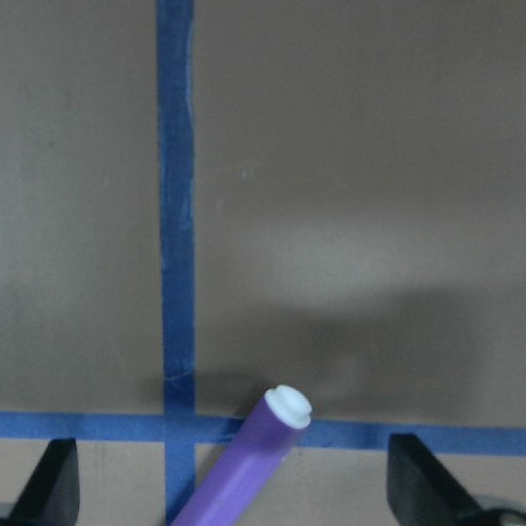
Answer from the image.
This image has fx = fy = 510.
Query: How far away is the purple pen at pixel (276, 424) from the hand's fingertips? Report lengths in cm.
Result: 2.3cm.
